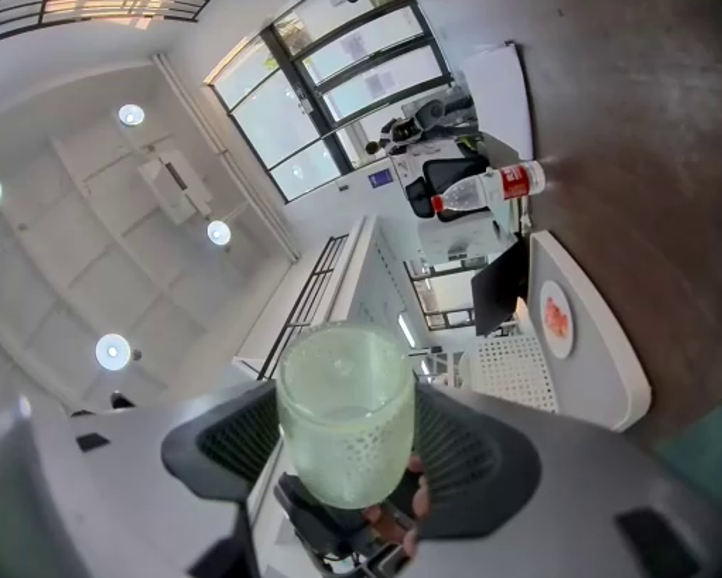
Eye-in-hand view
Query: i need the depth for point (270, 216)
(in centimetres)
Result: 456.2 centimetres.
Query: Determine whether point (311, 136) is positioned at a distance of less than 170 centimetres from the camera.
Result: No
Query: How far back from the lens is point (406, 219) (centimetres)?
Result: It's 423.3 centimetres away.
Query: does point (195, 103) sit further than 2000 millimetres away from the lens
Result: Yes
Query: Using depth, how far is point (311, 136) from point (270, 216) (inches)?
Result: Straight line: 80.0 inches.
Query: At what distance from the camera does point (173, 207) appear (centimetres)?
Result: Roughly 301.0 centimetres.
